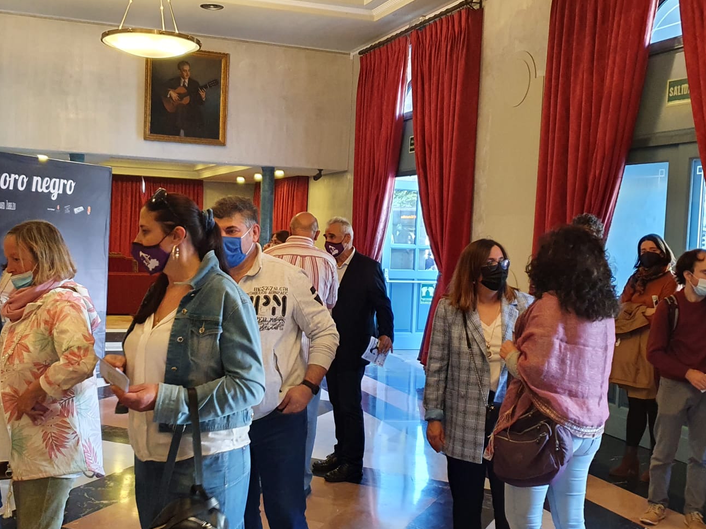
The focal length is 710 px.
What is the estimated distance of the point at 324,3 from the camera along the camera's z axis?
26.7 feet

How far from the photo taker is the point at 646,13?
5.25 metres

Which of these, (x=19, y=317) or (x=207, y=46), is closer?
(x=19, y=317)

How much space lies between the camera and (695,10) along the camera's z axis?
4823mm

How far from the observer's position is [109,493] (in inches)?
156

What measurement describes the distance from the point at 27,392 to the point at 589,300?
1765 mm

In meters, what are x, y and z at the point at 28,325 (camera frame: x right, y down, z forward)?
(-1.03, 0.19, 2.17)

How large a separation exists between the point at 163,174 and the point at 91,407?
43.9 ft

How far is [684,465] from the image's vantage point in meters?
5.04

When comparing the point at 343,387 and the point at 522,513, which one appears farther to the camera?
the point at 343,387

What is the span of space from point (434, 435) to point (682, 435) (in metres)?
3.12

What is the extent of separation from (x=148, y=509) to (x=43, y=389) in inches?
19.4

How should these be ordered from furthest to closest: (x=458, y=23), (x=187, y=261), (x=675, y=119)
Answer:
(x=458, y=23), (x=675, y=119), (x=187, y=261)

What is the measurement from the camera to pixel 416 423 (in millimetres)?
5894

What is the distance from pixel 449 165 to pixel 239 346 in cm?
579

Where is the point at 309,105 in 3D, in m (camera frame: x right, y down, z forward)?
(-0.60, -2.16, 9.67)

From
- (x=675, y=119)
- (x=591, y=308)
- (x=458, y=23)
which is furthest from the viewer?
(x=458, y=23)

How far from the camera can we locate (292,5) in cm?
804

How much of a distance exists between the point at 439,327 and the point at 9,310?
1.62 meters

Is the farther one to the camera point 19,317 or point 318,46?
point 318,46

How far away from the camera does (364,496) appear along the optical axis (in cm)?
416

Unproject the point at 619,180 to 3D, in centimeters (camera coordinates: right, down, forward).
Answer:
(198, -63, 548)

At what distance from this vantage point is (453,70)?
24.3 feet
